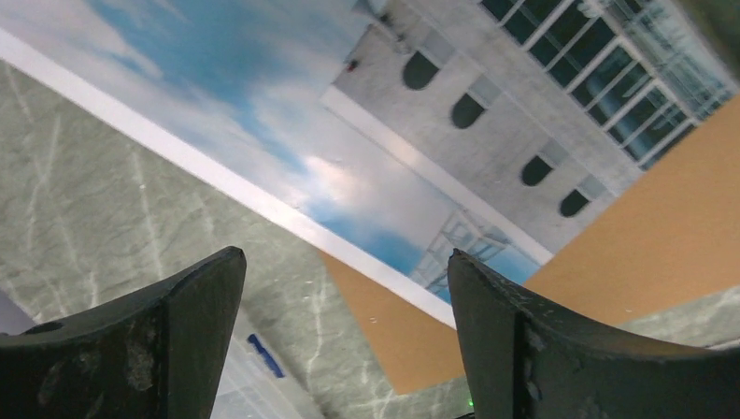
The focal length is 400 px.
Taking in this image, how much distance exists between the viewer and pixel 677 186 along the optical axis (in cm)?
26.0

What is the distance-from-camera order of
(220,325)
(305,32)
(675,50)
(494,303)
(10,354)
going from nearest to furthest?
(10,354), (494,303), (220,325), (305,32), (675,50)

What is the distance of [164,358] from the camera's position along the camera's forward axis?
89 mm

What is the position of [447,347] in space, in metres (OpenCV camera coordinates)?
(0.060, 0.107, 0.313)

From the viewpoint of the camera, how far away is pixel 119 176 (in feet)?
0.739

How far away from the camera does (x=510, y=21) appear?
202mm

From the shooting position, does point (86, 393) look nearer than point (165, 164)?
Yes

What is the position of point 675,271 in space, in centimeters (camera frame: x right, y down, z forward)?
(22.3, 4.5, 29.7)

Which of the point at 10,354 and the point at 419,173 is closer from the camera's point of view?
the point at 10,354

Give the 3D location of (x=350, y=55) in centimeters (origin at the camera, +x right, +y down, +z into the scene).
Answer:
(-1.0, -7.7, 20.3)

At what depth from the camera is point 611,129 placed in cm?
23.5

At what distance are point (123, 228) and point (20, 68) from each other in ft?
0.319

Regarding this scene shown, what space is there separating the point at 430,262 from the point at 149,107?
189mm

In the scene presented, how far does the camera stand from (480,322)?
4.33 inches

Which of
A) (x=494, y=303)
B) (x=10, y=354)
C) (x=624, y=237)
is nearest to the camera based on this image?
(x=10, y=354)

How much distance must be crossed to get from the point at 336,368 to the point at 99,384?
0.268 m

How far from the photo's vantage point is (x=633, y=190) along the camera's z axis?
0.846ft

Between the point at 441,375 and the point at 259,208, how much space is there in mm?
205

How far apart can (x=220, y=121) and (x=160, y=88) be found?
0.033m

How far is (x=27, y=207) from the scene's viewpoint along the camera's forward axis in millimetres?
229

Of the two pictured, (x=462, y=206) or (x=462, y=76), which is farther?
(x=462, y=206)

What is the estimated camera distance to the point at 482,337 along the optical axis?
10.9 cm
